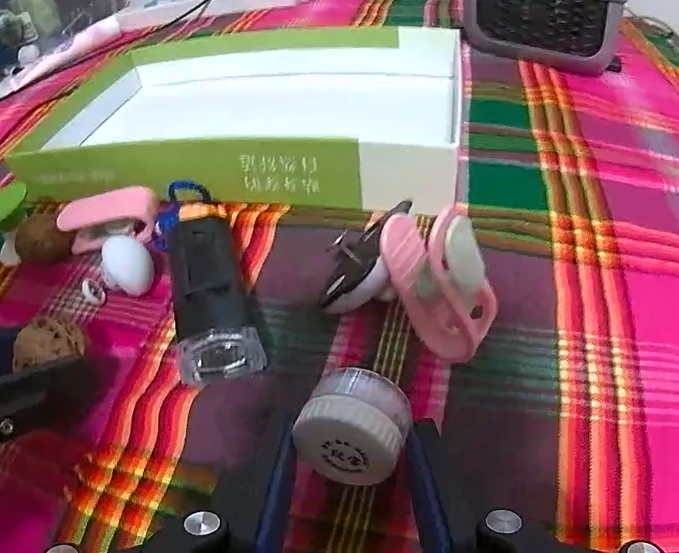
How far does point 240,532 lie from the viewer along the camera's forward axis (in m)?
0.073

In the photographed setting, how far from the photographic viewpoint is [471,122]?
0.810 ft

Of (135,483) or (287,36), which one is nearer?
(135,483)

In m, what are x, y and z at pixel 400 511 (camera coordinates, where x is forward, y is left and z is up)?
(0.114, -0.016, -0.062)

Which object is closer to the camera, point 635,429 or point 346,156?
point 635,429

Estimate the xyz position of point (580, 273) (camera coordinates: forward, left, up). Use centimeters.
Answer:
(16.6, -9.3, 0.3)

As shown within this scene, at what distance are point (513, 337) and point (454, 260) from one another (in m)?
0.045

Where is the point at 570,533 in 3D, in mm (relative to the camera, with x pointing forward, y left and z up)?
(103, -63, -68)

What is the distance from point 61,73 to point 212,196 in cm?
38.5

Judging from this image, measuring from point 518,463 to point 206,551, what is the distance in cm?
9.0

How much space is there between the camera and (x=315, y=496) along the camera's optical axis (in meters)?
0.119

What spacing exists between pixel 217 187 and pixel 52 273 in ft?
0.294

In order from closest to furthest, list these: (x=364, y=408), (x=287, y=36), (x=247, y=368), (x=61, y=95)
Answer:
(x=364, y=408) < (x=247, y=368) < (x=287, y=36) < (x=61, y=95)

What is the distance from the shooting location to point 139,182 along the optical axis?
0.211 metres

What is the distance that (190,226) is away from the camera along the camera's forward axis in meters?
0.174

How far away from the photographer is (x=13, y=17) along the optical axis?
490 millimetres

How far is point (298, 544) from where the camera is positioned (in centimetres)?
11.0

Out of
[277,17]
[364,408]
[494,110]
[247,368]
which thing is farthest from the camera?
[277,17]

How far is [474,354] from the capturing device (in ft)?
0.481

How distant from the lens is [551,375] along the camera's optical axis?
138mm

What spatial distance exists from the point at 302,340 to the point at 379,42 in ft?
0.694

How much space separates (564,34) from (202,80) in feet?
0.856

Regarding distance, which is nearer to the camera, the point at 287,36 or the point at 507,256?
the point at 507,256
